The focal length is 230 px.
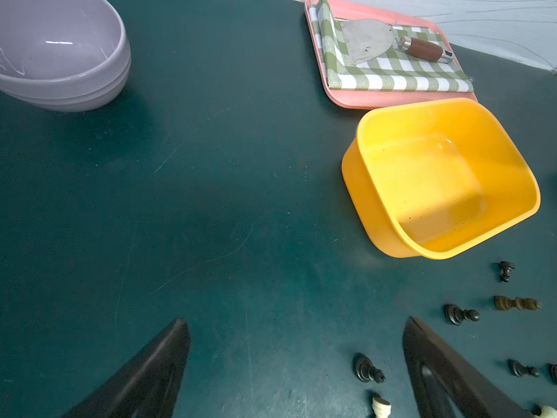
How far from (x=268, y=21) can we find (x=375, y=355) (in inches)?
17.30

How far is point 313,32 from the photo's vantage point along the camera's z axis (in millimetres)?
348

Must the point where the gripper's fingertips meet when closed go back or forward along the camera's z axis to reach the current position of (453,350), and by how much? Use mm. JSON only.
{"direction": "back", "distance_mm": 23}

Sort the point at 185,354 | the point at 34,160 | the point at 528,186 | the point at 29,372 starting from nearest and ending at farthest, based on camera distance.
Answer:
1. the point at 185,354
2. the point at 29,372
3. the point at 34,160
4. the point at 528,186

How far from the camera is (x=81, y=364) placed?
0.609 ft

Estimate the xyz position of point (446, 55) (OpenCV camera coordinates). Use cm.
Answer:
(30.2, -25.7, 39.2)

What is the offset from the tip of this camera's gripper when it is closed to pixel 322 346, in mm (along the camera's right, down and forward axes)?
(35, 73, 125)

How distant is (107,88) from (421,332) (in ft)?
0.94

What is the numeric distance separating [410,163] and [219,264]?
283mm

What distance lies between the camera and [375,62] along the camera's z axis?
1.194 ft

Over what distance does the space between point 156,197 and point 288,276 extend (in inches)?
5.80

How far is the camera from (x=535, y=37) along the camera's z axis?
469mm

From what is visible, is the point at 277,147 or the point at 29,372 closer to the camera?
the point at 29,372

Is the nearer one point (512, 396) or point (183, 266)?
point (183, 266)

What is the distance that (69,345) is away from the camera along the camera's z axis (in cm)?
18.8

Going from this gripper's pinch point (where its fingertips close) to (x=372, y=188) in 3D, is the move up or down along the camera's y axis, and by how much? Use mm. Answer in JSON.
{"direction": "up", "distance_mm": 68}

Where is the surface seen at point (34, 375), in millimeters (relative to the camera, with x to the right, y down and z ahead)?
(-170, 109, 179)

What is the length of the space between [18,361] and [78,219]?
0.325ft

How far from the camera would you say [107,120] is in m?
0.25

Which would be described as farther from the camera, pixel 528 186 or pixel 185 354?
pixel 528 186

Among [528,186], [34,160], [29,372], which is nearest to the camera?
[29,372]

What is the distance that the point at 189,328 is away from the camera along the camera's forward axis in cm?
20.6

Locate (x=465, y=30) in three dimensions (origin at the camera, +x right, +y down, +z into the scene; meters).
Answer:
(0.392, -0.348, 0.452)

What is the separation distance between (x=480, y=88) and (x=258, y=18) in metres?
0.44

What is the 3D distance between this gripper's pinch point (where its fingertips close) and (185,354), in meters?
0.04

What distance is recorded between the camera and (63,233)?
0.21 metres

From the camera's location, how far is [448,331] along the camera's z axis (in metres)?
0.25
